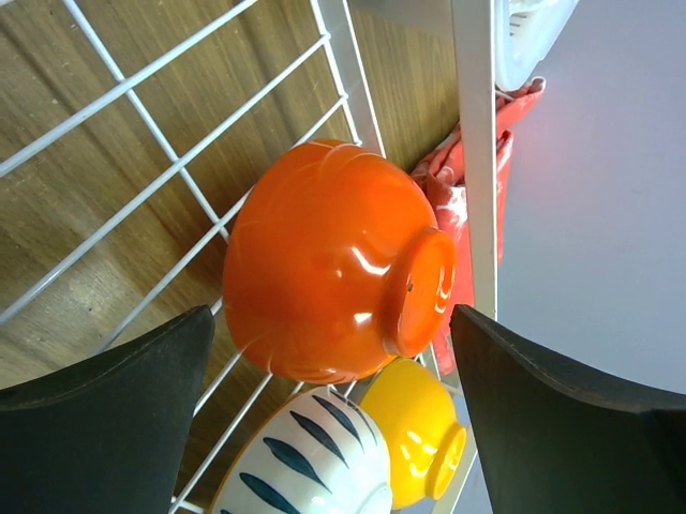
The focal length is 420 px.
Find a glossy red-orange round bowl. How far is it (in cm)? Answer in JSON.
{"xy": [339, 265], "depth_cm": 14.2}
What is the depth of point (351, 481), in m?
0.19
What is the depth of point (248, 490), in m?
0.18
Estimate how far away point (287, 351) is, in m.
0.16
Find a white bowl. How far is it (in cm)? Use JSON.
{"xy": [317, 459], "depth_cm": 18.4}
